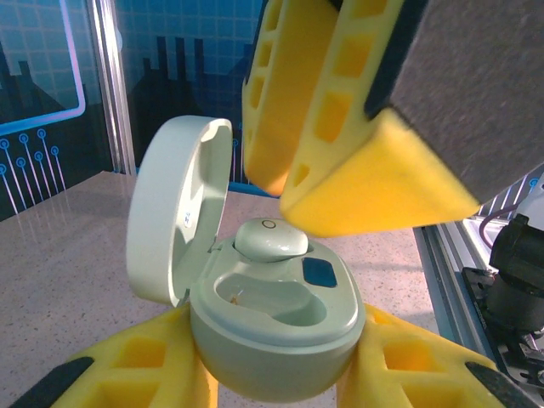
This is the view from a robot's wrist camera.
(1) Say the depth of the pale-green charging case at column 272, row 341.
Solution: Estimated at 5.8 cm.
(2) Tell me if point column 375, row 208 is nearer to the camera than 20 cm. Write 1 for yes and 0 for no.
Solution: 1
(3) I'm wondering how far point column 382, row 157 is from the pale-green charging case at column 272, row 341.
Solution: I get 3.7 cm.
